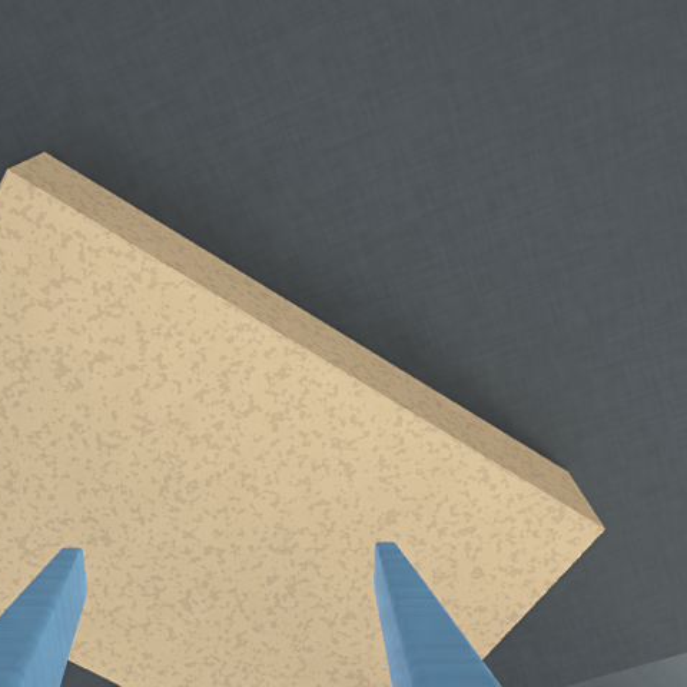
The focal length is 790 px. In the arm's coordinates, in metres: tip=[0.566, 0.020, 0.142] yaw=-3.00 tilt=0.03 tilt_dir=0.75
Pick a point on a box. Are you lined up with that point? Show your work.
Box: pixel (188, 460)
Spot straight below the gripper: (243, 434)
Gap right in the picture ≈ -0.015 m
Gap up in the picture ≈ -0.008 m
Picture right, in the arm's axes = (cos(yaw), sin(yaw)) = (cos(-3.00), sin(-3.00)) = (-0.990, -0.141)
Picture up, in the arm's axes = (-sin(yaw), cos(yaw)) = (0.141, -0.990)
Move = gap right · picture right + gap up · picture up = -0.015 · (-0.990, -0.141) + (-0.008) · (0.141, -0.990) = (0.014, 0.010) m
New position = tip + move = (0.566, 0.020) + (0.014, 0.010) = (0.580, 0.030) m
Distance to move = √(0.014² + 0.010²) = 0.017 m
Lined up (within 0.02 m)? 0.017 < 0.02, so yes
